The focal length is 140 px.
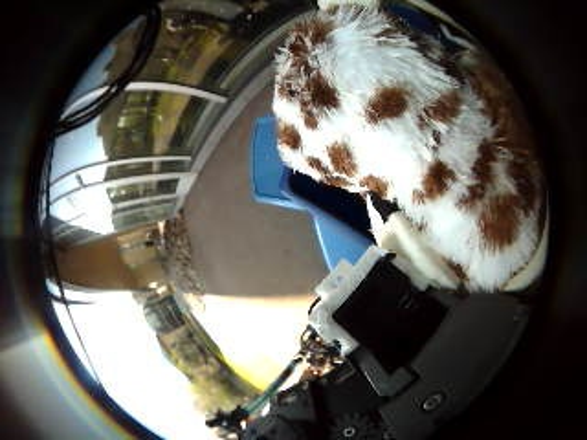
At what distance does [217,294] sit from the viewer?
282.9cm

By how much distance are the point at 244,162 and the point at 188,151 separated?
3.654 ft

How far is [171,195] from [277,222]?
8.575 feet

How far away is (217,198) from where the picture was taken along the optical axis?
193.3 centimetres

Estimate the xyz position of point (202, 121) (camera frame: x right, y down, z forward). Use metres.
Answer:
(-1.136, -1.194, 1.349)

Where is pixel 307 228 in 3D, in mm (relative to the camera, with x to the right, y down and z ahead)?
(126, 104, 1180)

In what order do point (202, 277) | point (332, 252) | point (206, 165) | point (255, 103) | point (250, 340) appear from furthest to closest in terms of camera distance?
point (202, 277) > point (250, 340) > point (206, 165) > point (255, 103) > point (332, 252)

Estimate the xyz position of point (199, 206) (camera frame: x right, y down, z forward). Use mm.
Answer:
(-1828, -192, 2413)

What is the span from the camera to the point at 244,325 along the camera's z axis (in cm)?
238.7

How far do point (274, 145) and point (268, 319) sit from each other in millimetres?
2288

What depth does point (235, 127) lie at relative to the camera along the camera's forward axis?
4.788 feet

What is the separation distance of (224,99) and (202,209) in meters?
1.93

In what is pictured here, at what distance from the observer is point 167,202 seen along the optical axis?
2589 millimetres

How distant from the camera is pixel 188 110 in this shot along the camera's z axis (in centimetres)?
109.6

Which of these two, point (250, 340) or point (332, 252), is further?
point (250, 340)

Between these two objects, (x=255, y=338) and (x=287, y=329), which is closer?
(x=287, y=329)

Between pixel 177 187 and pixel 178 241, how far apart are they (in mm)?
2396

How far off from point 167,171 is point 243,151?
1.46m

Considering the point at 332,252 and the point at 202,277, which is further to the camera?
the point at 202,277

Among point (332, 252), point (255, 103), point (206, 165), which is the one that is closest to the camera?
point (332, 252)

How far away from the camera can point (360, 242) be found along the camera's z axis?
0.13 meters

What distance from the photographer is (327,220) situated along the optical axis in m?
0.15

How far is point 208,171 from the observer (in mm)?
1983
